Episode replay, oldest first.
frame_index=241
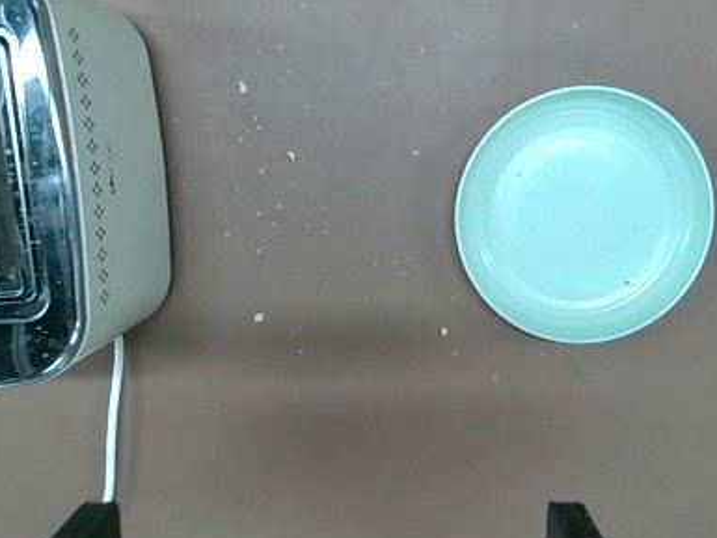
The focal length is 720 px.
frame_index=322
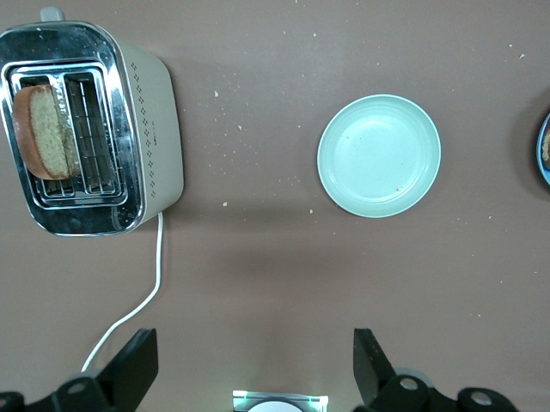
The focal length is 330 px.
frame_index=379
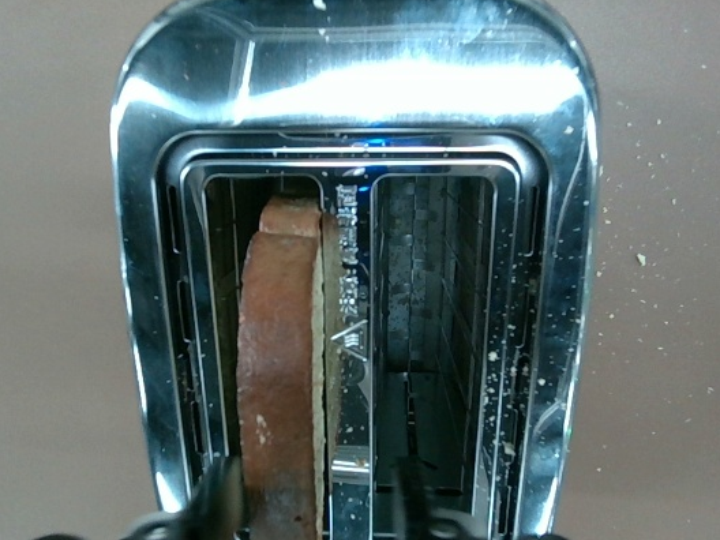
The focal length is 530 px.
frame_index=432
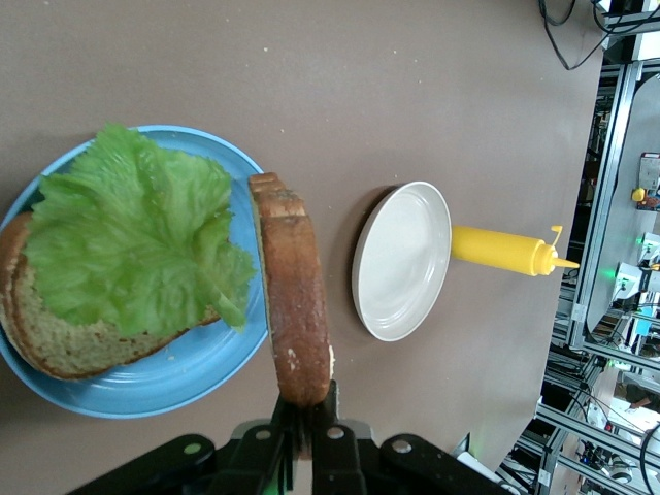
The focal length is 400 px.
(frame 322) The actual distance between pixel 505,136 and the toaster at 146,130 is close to 55.7 cm.
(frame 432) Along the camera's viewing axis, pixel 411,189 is 48.5 cm out.
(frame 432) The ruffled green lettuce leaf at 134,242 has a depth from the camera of 19.6 cm.
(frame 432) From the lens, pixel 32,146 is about 22.4 cm away.
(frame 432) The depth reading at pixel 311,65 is 35.7 cm.
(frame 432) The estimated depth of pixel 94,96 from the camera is 24.1 cm.
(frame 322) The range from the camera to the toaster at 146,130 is 42.0 cm.
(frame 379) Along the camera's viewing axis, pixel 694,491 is 38.8 cm out.
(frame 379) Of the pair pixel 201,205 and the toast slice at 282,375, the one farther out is pixel 201,205.
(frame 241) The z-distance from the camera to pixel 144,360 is 60.8 cm.
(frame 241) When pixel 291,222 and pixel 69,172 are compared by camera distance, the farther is pixel 291,222.
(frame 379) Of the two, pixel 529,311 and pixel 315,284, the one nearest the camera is pixel 315,284.
